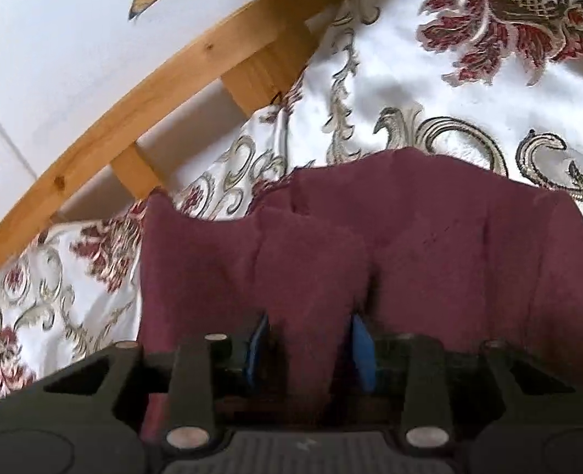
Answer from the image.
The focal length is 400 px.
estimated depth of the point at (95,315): 17.7 in
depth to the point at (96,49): 19.4 in
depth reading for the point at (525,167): 6.5 in
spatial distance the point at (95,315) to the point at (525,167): 18.4 in
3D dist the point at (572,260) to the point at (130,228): 19.6 in
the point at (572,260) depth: 3.8 in
